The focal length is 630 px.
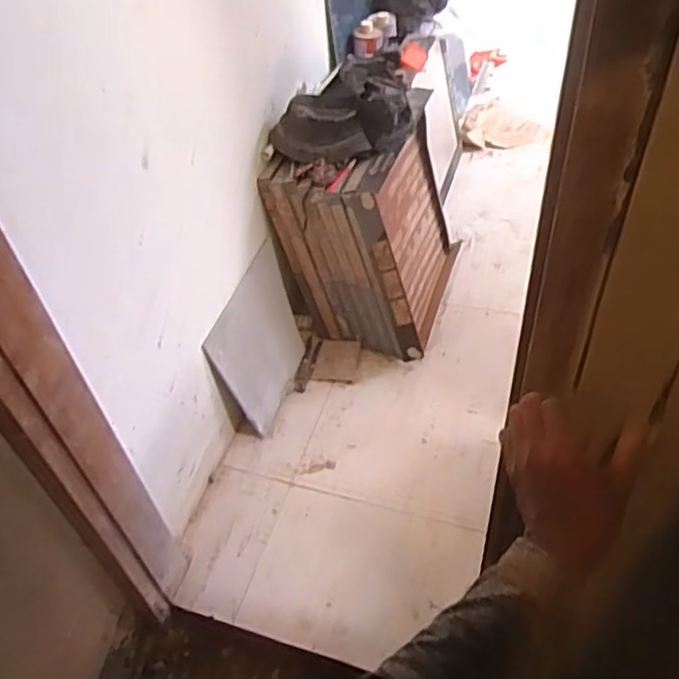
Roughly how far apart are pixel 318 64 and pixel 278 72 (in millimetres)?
336

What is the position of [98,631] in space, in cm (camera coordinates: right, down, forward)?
(-51.3, 61.8, 134.9)

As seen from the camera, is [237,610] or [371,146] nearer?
[237,610]

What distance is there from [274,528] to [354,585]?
0.260 m

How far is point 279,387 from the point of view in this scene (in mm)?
1967

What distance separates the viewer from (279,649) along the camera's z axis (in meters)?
1.515

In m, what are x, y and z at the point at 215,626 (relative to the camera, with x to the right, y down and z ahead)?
(-0.297, 0.686, 1.525)

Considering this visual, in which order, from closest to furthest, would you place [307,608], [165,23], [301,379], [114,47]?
[114,47], [165,23], [307,608], [301,379]

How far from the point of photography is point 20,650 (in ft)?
3.689

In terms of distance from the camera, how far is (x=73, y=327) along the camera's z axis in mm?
1179

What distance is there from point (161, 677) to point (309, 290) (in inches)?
44.78

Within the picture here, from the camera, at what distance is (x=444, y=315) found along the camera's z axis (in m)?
2.184

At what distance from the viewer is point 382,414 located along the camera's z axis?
75.91 inches

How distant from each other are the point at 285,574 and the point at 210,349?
0.600 meters

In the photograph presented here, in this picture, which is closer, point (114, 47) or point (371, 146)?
point (114, 47)

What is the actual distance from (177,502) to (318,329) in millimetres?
762

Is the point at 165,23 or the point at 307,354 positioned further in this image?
the point at 307,354

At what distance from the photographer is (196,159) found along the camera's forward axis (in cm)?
145.8

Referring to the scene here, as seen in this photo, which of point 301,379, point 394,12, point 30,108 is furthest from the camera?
point 394,12

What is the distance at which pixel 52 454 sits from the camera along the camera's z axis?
1.086 metres

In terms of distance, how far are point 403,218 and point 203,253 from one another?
75.1 cm

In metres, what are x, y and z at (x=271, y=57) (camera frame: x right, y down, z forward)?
(-0.187, -0.772, 1.706)

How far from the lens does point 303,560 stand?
1.596 m
